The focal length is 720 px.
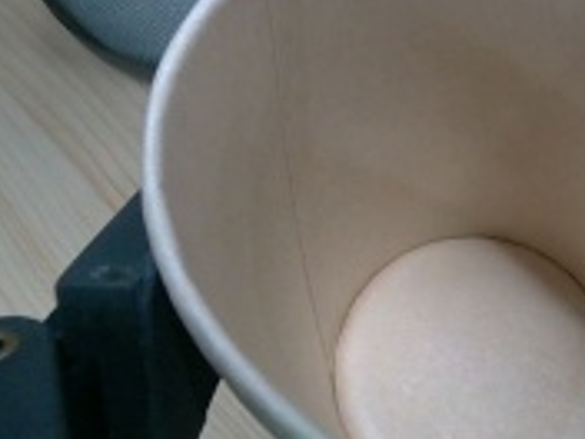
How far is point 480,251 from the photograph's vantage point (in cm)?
16.5

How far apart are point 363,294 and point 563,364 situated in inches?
1.83

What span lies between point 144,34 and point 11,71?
3.05 inches

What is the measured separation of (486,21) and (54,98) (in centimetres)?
23.1

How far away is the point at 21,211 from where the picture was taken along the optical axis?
0.277 metres

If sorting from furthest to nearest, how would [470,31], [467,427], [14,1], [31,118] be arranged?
[14,1]
[31,118]
[467,427]
[470,31]

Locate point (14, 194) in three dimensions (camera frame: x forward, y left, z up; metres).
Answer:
(0.281, 0.098, 0.010)

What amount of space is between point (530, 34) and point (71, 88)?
9.13 inches

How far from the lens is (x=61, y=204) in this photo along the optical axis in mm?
274

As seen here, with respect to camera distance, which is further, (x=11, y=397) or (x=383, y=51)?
(x=383, y=51)

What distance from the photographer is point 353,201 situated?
0.142m

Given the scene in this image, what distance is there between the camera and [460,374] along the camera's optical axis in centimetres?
14.9

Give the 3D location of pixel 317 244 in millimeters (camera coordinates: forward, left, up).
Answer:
(137, -5, -4)

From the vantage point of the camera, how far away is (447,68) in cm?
11.4

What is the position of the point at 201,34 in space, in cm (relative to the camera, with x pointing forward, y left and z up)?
(8.1, 1.0, 2.1)

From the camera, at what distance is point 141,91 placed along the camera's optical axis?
0.950 ft

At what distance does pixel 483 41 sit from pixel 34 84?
23.8 cm

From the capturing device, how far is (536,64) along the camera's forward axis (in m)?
0.109

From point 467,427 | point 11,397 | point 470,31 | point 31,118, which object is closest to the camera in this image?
point 11,397

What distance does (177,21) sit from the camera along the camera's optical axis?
25.3cm

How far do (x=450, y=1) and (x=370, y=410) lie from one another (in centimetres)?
8.6

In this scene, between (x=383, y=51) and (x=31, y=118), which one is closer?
(x=383, y=51)
